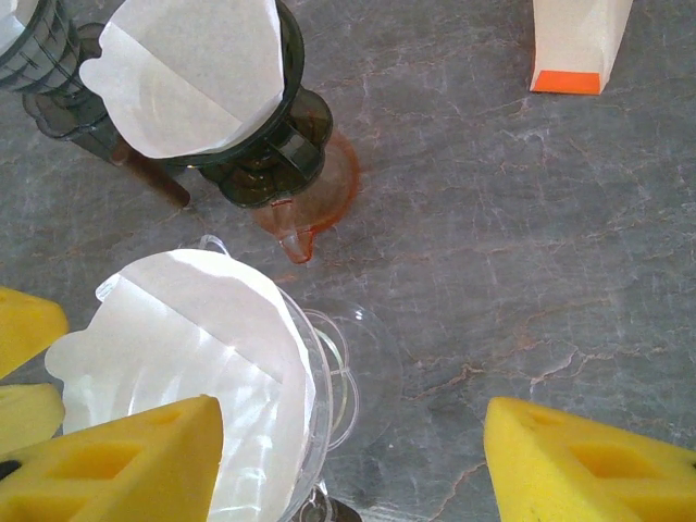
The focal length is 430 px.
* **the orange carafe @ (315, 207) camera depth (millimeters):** 352
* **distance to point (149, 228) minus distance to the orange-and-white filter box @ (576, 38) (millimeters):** 102
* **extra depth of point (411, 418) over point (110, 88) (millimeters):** 107
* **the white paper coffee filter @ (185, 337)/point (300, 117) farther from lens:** point (300, 117)
